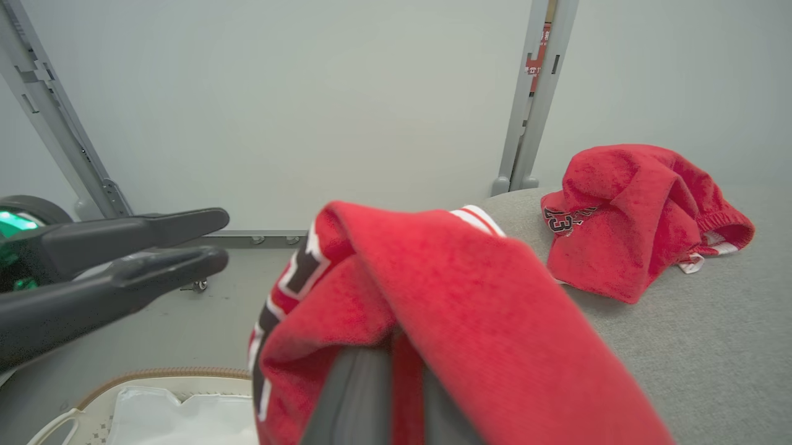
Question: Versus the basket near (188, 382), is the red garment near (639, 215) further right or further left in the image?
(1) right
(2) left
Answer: 1

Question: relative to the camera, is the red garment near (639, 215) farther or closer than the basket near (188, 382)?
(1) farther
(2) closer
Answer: 2

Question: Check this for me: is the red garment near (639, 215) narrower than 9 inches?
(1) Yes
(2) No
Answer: 1

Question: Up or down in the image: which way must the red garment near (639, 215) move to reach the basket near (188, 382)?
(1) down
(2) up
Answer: 1

